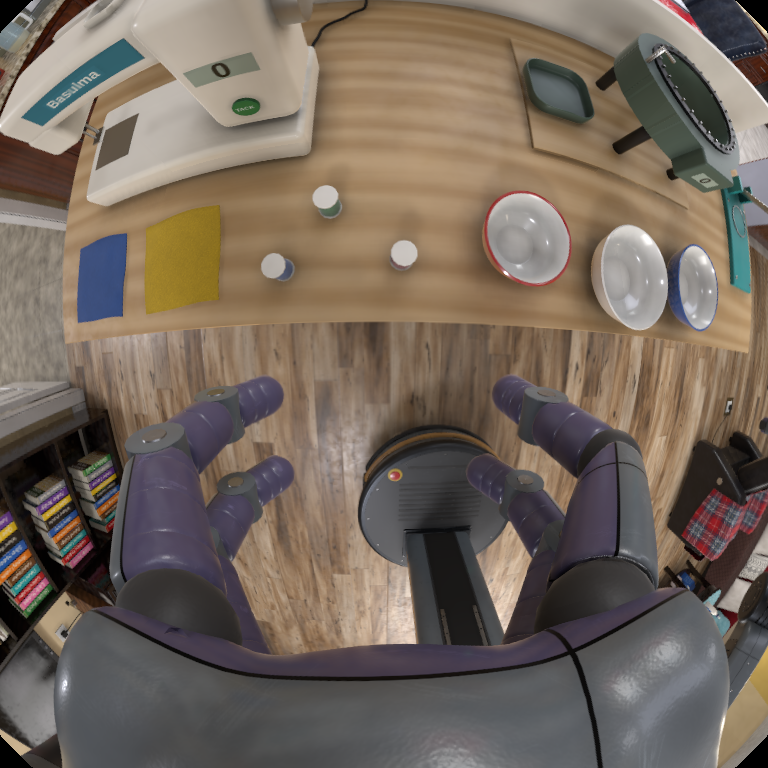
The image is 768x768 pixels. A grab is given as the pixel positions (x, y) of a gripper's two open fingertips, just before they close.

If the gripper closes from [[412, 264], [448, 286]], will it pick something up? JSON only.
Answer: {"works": false, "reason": "finger_hits_object"}

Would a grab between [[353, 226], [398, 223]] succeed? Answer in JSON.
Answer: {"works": false, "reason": "misses"}

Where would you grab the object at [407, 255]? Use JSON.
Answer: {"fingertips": [[382, 249], [420, 266]]}

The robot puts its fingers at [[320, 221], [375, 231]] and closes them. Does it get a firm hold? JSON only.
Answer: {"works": false, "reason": "slips"}

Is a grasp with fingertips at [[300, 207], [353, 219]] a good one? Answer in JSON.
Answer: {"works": true}

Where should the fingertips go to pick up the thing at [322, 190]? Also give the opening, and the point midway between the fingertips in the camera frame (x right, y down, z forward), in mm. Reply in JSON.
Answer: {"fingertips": [[310, 214], [347, 197]], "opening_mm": 50, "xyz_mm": [-67, -219, 339]}

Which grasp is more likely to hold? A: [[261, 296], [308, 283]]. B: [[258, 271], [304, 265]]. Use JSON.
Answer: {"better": "B", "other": "slips"}

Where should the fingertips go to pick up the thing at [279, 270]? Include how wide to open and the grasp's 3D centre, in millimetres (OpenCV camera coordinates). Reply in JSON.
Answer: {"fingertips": [[272, 287], [289, 250]], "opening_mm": 50, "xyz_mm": [-127, -142, 356]}

